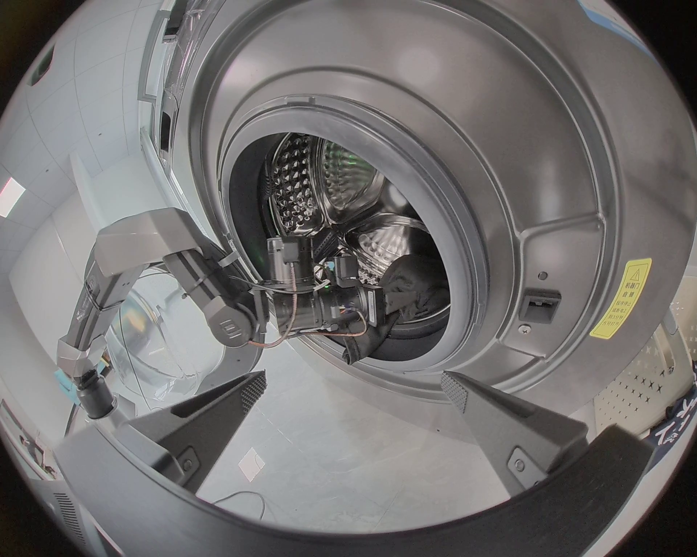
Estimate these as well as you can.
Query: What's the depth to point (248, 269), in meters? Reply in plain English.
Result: That's 0.316m.
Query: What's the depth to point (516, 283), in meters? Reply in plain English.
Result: That's 0.079m.
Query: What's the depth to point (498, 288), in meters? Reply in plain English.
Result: That's 0.087m.
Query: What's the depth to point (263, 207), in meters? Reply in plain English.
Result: That's 0.262m.
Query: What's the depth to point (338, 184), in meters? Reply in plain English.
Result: That's 0.455m.
